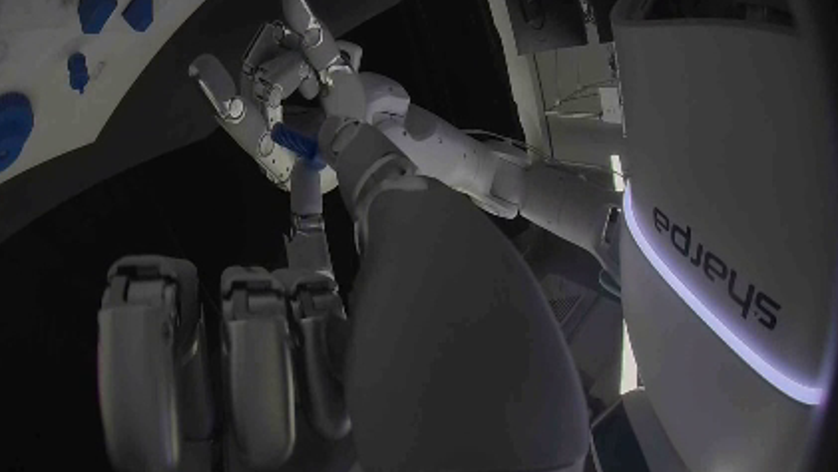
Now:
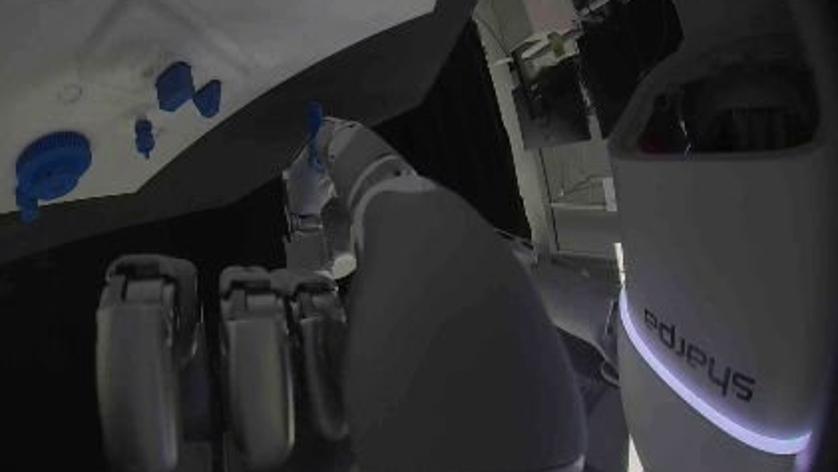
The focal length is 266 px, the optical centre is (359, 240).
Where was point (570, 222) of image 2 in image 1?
[565, 131]
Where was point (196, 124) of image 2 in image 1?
[135, 46]
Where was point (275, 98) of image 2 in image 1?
[226, 0]
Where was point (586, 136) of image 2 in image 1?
[583, 41]
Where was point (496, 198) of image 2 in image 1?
[488, 102]
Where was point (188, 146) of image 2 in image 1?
[138, 74]
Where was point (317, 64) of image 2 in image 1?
out of view
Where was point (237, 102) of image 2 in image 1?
[180, 12]
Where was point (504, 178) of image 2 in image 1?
[496, 81]
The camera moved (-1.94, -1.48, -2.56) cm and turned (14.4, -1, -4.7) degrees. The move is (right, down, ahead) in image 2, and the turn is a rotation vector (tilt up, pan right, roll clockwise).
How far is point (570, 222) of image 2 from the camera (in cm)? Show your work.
Match in image 1: (565, 131)
Lens distortion: too large to triangulate
Depth by eye ~ 277.8 cm
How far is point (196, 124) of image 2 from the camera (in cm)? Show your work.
Match in image 1: (135, 46)
Lens distortion: too large to triangulate
Depth by eye ~ 21.4 cm
